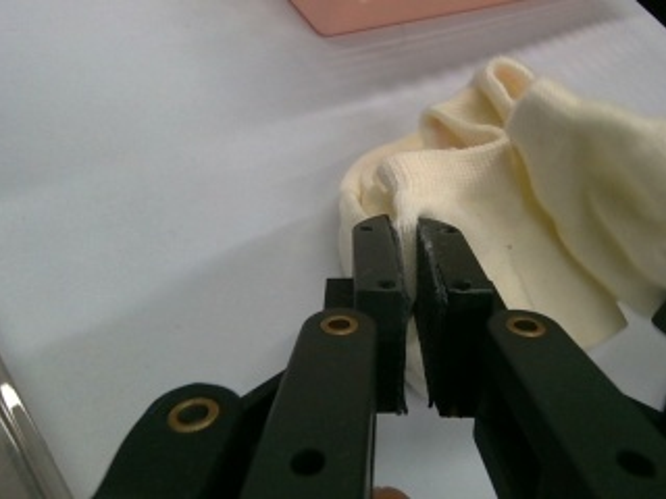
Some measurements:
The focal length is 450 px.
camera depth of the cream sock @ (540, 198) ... 10.5 cm
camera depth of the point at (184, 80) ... 14.4 cm
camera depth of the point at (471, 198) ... 10.6 cm
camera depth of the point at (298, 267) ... 12.7 cm
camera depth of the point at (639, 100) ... 25.4 cm
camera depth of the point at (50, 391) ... 9.5 cm
